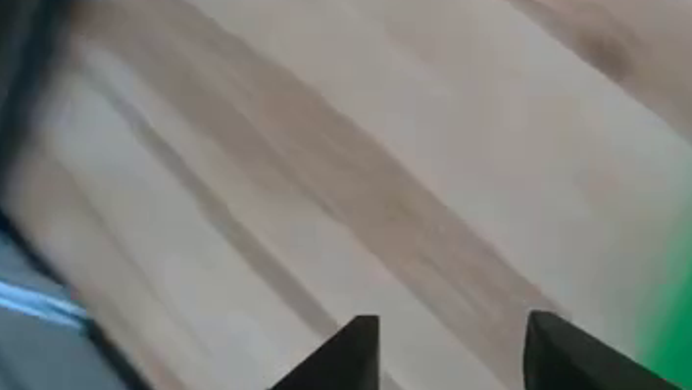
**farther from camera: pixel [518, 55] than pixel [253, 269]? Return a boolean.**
false

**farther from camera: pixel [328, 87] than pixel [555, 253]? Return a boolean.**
true

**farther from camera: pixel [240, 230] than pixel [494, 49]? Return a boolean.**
true

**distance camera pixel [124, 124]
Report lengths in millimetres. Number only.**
408

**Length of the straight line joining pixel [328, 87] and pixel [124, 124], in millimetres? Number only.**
157

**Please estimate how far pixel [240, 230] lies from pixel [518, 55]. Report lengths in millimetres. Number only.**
185

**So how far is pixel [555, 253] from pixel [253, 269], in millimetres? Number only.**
174

